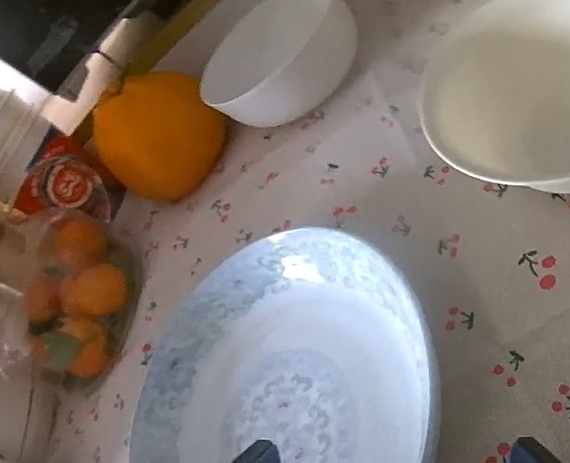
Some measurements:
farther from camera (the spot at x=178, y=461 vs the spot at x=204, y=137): spot at x=204, y=137
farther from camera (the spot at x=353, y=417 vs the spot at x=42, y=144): spot at x=42, y=144
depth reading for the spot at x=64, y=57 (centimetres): 37.1
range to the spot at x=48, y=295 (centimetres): 36.8
